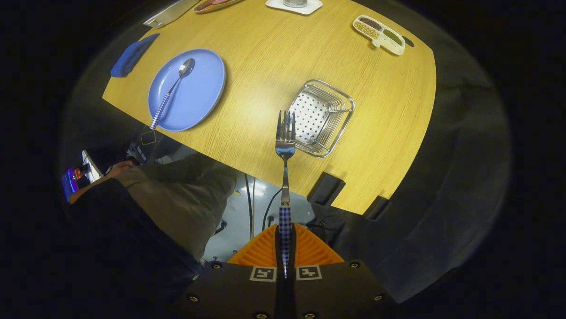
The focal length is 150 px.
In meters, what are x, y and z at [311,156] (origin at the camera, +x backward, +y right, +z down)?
(-0.306, 0.057, -0.007)

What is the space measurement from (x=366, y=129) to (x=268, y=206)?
3.666 feet

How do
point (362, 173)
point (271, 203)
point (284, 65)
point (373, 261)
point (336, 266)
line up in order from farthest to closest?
point (271, 203), point (373, 261), point (362, 173), point (284, 65), point (336, 266)

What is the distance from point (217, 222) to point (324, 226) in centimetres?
102.1

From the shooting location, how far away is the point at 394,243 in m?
0.490

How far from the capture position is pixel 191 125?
0.852ft

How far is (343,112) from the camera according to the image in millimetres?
278

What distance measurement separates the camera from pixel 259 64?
252 millimetres

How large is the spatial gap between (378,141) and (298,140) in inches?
7.24

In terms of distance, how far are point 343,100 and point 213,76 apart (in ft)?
0.875

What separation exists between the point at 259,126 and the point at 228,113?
7.1 cm

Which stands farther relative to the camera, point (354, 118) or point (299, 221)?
point (299, 221)

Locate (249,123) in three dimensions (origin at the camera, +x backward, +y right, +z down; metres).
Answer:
(-0.286, -0.066, -0.081)

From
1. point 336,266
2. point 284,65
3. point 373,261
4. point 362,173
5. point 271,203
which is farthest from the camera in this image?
point 271,203

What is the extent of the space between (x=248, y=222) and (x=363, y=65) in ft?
4.551

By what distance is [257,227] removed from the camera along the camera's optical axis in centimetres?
126.8

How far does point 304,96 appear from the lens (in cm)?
27.0

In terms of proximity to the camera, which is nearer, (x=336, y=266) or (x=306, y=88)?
(x=336, y=266)

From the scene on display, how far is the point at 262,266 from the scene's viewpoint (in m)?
0.070

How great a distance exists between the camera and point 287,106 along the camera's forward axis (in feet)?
0.909

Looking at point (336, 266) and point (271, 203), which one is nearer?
point (336, 266)

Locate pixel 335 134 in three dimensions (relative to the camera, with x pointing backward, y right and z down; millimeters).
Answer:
(-291, 104, -59)

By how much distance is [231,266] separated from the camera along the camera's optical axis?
6.1 centimetres
